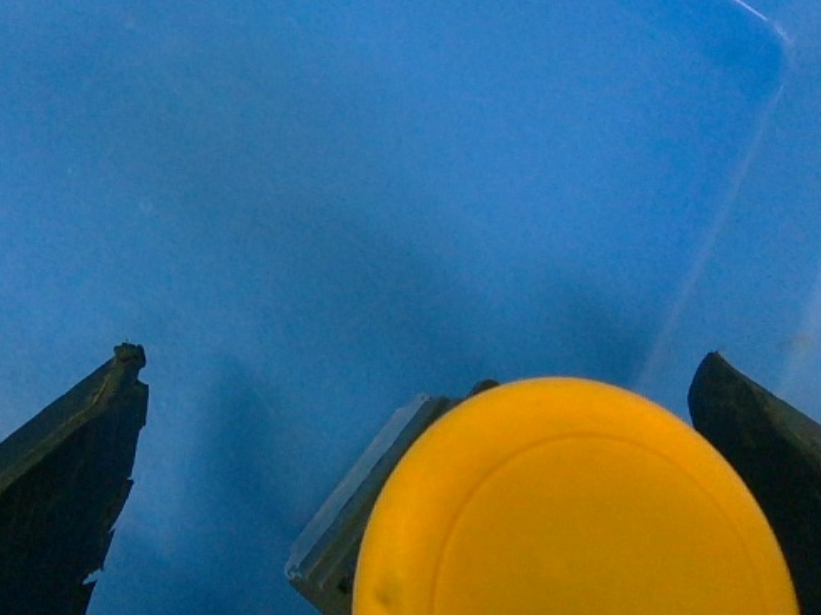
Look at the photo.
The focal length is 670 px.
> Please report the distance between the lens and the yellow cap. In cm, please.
6.1 cm
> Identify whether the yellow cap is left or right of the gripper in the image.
right
